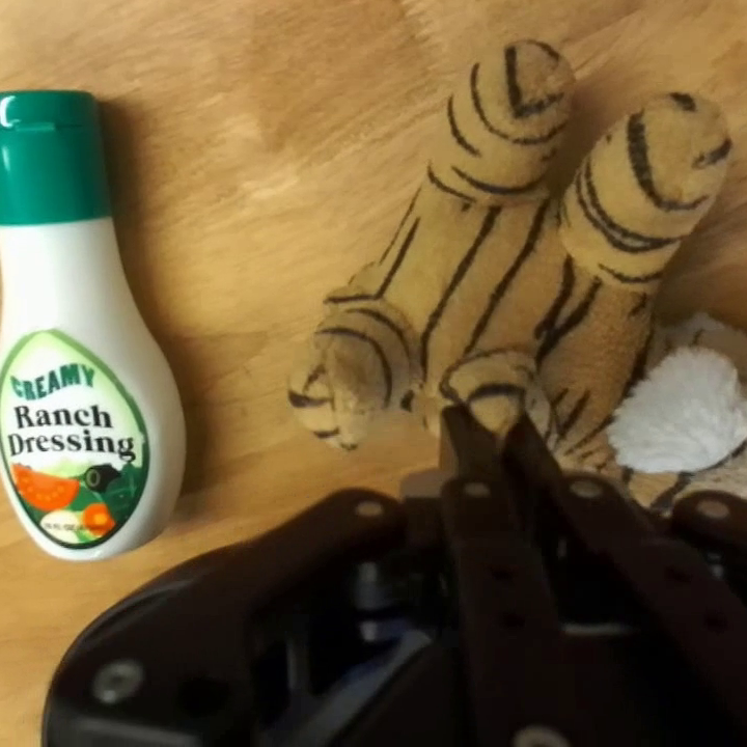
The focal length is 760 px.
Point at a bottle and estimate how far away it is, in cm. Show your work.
Pixel: (86, 418)
Edges: (30, 90), (110, 556)
Size in the image = √((110 - 30)² + (556 - 90)²) = 473 px
Physical size ≈ 14.4 cm
Distance = focal length · physical size / size in the image = 760 · 14.4 / 473 = 23.1 cm
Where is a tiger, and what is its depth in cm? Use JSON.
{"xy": [492, 320], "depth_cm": 18.1}
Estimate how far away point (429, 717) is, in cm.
8.2
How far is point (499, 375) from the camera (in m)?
0.171
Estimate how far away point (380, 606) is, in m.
0.122
